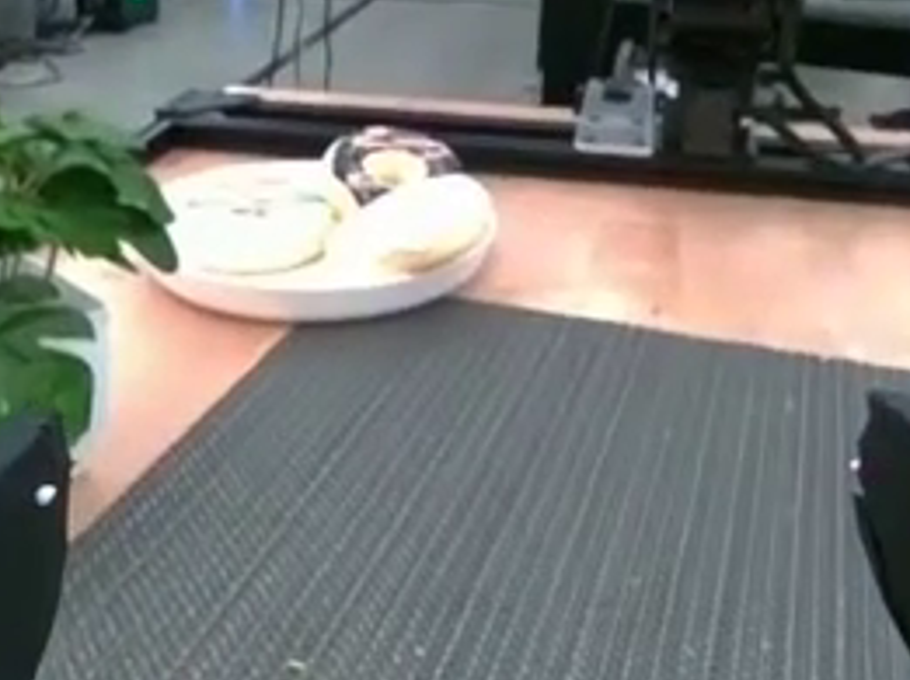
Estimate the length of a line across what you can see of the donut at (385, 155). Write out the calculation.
Actual span ≈ 6.2 cm
Edges: (335, 175), (437, 142)
Span in pixels = √((437 − 335)² + (175 − 142)²) = 107 px
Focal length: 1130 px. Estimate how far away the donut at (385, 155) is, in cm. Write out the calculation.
Distance from the camera = focal length × actual span / span in pixels = 1130 × 6.2 / 107 = 65.5 cm
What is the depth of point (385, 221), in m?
0.60
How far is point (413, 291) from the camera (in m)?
0.55
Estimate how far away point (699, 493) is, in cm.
41.1
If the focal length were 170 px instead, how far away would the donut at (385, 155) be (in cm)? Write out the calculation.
Distance from the camera = focal length × actual span / span in pixels = 170 × 6.2 / 107 = 9.9 cm
